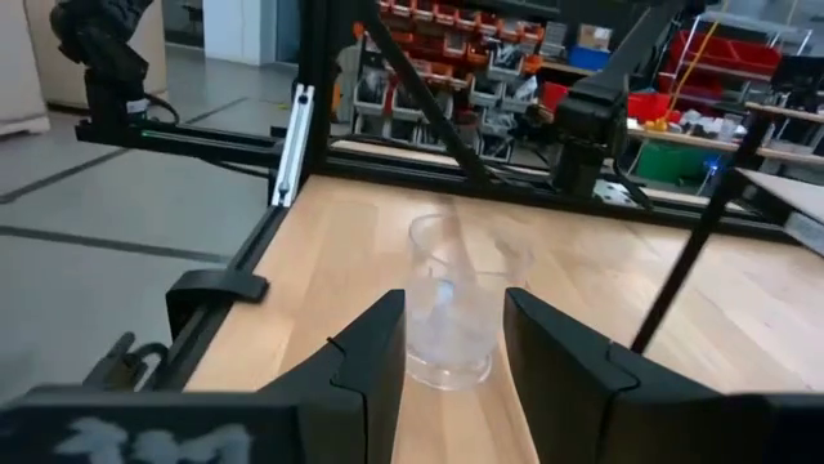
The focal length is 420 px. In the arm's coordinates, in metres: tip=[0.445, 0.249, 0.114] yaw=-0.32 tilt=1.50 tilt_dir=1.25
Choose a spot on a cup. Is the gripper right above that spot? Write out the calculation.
Cup: pixel (470, 253)
Where the gripper would land: below the image
Gap right in the image: about 0.058 m
Gap up in the image: about 0.270 m
Image right, in the arm's axes = (cos(yaw), sin(yaw)) = (cos(-0.32), sin(-0.32)) = (0.949, -0.315)
Image up, in the arm's axes = (-sin(yaw), cos(yaw)) = (0.315, 0.949)
Move = gap right * image right + gap up * image up = 0.058 * (0.949, -0.315) + 0.270 * (0.315, 0.949) = (0.140, 0.238) m
Target = tip + move = (0.445, 0.249) + (0.140, 0.238) = (0.585, 0.487) m
Length of the move = sqrt(0.140^2 + 0.238^2) = 0.276 m
Lined up (within 0.02 m)? 0.276 >= 0.02, so no
